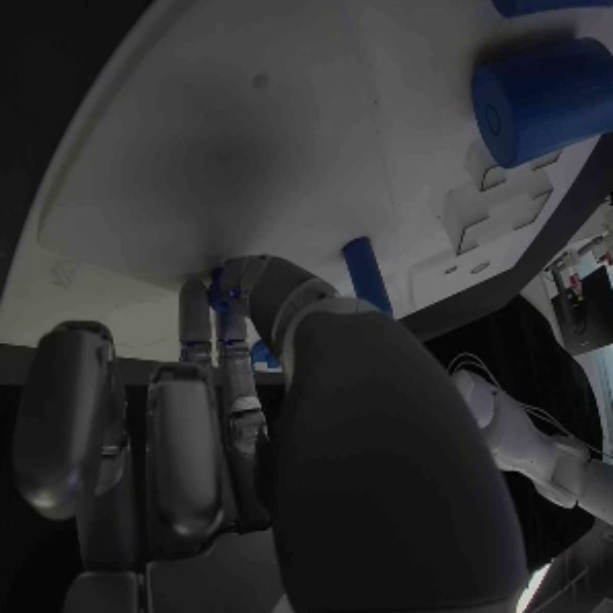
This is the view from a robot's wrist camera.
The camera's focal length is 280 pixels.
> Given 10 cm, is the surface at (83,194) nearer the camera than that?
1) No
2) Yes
2
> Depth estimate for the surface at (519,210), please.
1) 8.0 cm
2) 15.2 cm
2
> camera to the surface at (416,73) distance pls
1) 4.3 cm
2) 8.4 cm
2
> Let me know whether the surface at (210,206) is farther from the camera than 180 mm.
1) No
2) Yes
1
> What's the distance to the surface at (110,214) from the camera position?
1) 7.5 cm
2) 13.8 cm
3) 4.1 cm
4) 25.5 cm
1
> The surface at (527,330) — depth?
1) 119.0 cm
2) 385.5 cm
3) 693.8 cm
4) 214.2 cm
1
